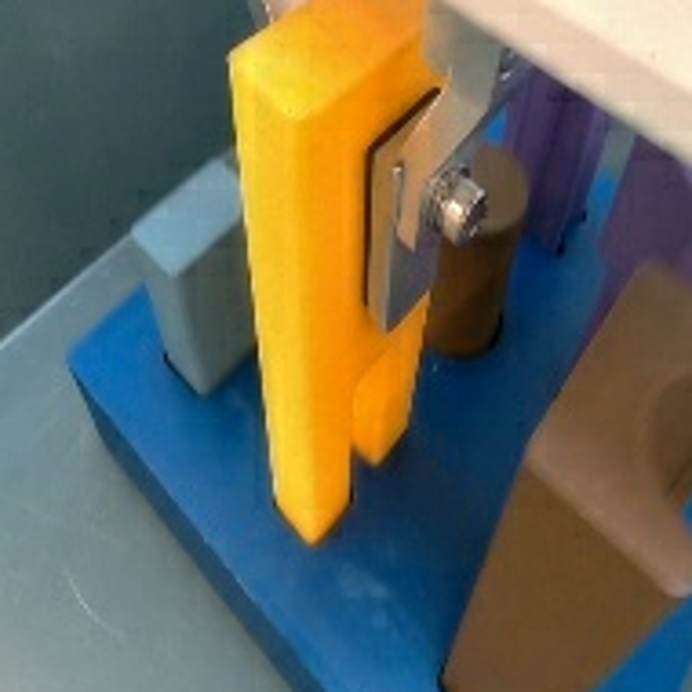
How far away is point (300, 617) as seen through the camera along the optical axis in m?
0.185

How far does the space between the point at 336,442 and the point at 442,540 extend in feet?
0.159

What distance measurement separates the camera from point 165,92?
0.330 metres

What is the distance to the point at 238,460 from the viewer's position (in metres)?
0.213

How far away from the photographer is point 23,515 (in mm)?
250

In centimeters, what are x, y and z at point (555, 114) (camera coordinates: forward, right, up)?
(23.7, 8.6, 7.1)

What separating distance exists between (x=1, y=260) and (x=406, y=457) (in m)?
0.221

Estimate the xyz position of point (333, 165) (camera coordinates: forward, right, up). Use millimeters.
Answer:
(115, -3, 27)

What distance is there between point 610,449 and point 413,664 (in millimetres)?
104

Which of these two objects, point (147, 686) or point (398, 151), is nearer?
point (398, 151)

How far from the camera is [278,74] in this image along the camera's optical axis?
0.109m

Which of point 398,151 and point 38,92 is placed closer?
point 398,151

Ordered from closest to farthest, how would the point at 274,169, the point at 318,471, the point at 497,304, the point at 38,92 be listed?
the point at 274,169 → the point at 318,471 → the point at 497,304 → the point at 38,92

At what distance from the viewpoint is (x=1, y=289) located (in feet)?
0.949

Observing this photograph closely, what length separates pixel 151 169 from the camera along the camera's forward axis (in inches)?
13.25

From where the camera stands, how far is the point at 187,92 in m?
0.341

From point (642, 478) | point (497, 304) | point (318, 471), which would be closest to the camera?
point (642, 478)

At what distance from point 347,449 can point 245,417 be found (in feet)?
0.159

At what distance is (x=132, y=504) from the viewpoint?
254mm

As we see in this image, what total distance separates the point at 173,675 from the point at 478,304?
0.532 feet

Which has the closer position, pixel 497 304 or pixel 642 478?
pixel 642 478

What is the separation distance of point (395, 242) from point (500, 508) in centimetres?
10.4

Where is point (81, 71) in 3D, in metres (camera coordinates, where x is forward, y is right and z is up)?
(0.292, -0.137, 0.107)
